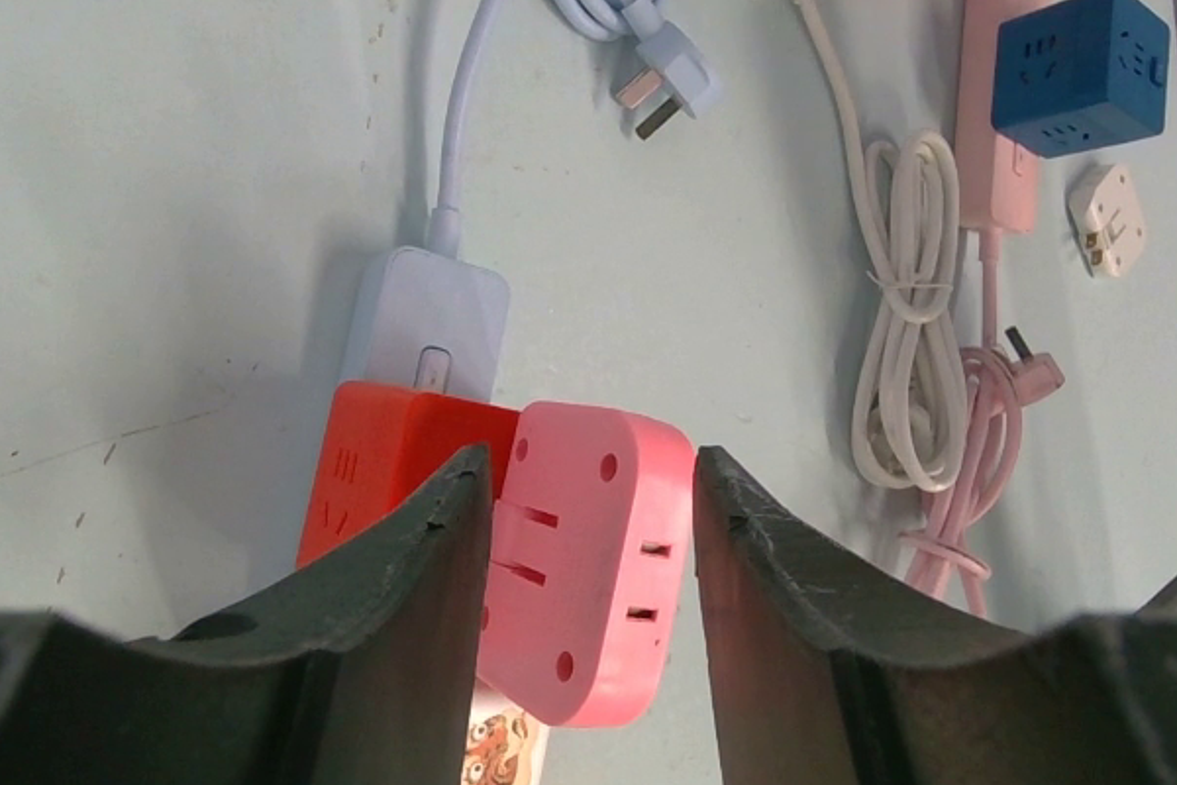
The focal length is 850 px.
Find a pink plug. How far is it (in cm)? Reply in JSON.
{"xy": [591, 526], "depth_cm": 17.2}
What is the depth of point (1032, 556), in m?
0.51
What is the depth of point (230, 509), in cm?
25.5
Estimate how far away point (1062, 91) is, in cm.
40.5
